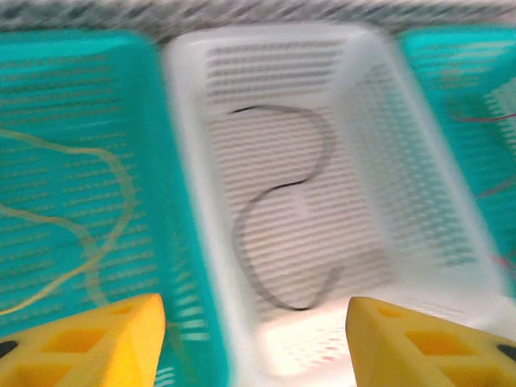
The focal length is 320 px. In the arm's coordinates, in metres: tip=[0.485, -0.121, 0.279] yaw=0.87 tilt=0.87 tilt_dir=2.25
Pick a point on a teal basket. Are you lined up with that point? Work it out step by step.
Teal basket: pixel (77, 88)
Where the gripper would land if lowered vertically: (208, 320)
Offset right in the picture ≈ -0.150 m
Offset up in the picture ≈ 0.232 m
Picture right, in the arm's axes = (cos(yaw), sin(yaw)) = (cos(0.87), sin(0.87)) = (0.645, 0.764)
Picture up, in the arm's axes = (-sin(yaw), cos(yaw)) = (-0.764, 0.645)
Move = offset right × picture right + offset up × picture up = -0.150 × (0.645, 0.764) + 0.232 × (-0.764, 0.645) = (-0.274, 0.035) m
New position = tip + move = (0.485, -0.121) + (-0.274, 0.035) = (0.211, -0.086) m
Length of the move = √((-0.274)² + 0.035²) = 0.276 m
Lined up (within 0.02 m)? 0.276 ≥ 0.02, so no
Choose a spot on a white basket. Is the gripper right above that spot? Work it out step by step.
White basket: pixel (389, 214)
Where the gripper would land if lowered vertically: (208, 320)
Offset right in the picture ≈ 0.221 m
Offset up in the picture ≈ 0.125 m
Picture right, in the arm's axes = (cos(yaw), sin(yaw)) = (cos(0.87), sin(0.87)) = (0.645, 0.764)
Picture up, in the arm's axes = (-sin(yaw), cos(yaw)) = (-0.764, 0.645)
Move = offset right × picture right + offset up × picture up = 0.221 × (0.645, 0.764) + 0.125 × (-0.764, 0.645) = (0.047, 0.249) m
New position = tip + move = (0.485, -0.121) + (0.047, 0.249) = (0.532, 0.128) m
Length of the move = √(0.047² + 0.249²) = 0.253 m
Lined up (within 0.02 m)? 0.253 ≥ 0.02, so no
